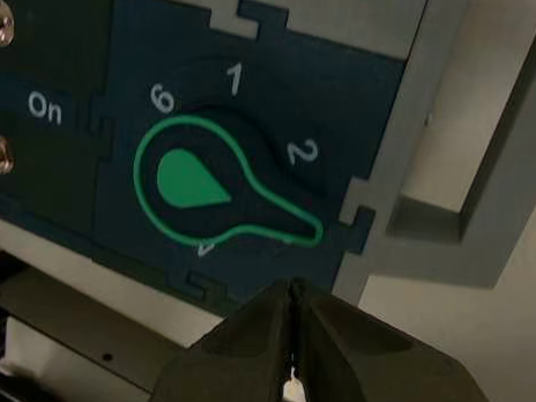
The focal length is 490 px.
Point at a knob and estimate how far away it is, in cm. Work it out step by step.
Position in the image: (209, 188)
Endpoints: (227, 240), (228, 128)
Size in pixels = sqrt((228 - 227)^2 + (240 - 128)^2) = 112 px
True size ≈ 3.5 cm
Depth = focal length * true size / size in pixels = 490 * 3.5 / 112 = 15.3 cm
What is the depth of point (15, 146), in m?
0.203
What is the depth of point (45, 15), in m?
0.177
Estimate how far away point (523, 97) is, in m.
0.132
